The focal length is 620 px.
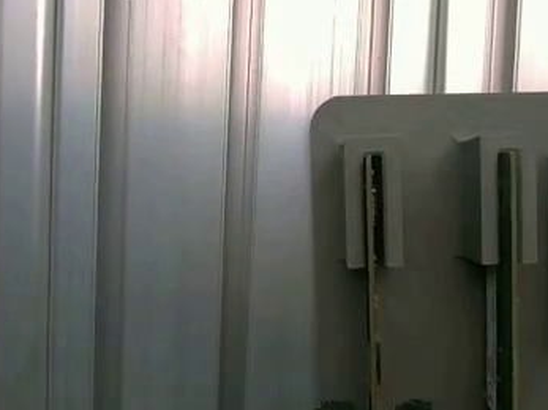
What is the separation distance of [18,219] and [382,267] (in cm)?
11.5

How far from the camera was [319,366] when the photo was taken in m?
0.191

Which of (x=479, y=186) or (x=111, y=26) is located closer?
(x=479, y=186)

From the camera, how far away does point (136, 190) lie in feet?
0.654

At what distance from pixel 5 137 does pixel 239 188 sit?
0.074 metres

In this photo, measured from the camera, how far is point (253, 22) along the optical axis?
0.199 m

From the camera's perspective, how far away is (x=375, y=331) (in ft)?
0.554

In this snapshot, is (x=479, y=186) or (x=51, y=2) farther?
(x=51, y=2)

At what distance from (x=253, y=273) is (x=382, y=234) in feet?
0.158

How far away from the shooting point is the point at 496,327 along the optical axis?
0.169 m

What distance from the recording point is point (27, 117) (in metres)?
0.201

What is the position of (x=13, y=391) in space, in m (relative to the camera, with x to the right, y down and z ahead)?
(-0.082, 0.060, 0.203)

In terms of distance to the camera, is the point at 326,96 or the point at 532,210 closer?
the point at 532,210

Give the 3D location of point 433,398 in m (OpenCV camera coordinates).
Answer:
(0.049, 0.059, 0.184)

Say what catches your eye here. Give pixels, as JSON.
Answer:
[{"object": "ram", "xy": [375, 268]}]

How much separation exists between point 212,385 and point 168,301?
0.030 m

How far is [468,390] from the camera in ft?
0.601

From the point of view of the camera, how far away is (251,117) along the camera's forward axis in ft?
0.649
